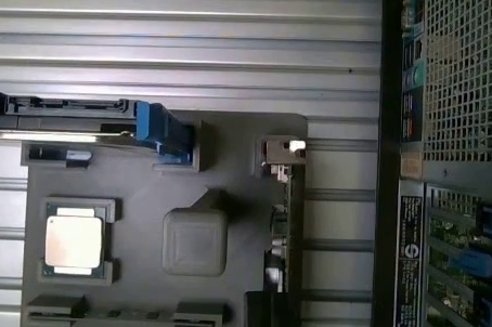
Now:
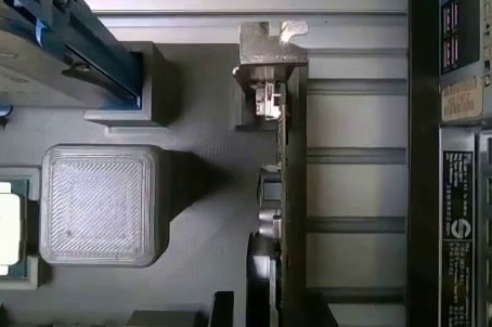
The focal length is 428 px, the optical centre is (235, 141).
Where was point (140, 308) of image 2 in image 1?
[183, 300]
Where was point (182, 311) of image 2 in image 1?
[213, 303]
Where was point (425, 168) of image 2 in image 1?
[388, 207]
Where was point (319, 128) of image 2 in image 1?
[314, 174]
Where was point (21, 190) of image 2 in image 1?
[101, 215]
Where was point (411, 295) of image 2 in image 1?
[375, 297]
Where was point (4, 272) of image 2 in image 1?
[89, 272]
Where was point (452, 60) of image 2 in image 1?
[407, 133]
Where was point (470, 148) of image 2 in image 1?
[420, 194]
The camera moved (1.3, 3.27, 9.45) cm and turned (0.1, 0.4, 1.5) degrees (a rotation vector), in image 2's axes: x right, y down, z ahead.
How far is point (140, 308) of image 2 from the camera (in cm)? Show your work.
Match in image 1: (183, 300)
Lens distortion: small
Without the rotation = (183, 300) rotated by (-0.1, -0.4, -1.5) degrees = (184, 302)
Shift in x = 184 − 140 = 44 px
Pixels from centre = 184 − 235 = -51 px
Depth = (focal length × move right − pixels from centre × move ahead) / shift = (428 × 1.3 − (-51) × 9.45) / 44 = (556.4 − (-481.95)) / 44 = 1038.35 / 44 = 23.6 cm
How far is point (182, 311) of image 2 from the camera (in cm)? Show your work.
Match in image 1: (213, 303)
Lens distortion: small
Without the rotation = (213, 303) rotated by (-0.1, -0.4, -1.5) degrees = (214, 304)
Shift in x = 214 − 182 = 32 px
Pixels from centre = 214 − 235 = -21 px
Depth = (focal length × move right − pixels from centre × move ahead) / shift = (428 × 1.3 − (-21) × 9.45) / 32 = (556.4 − (-198.45)) / 32 = 754.85 / 32 = 23.6 cm
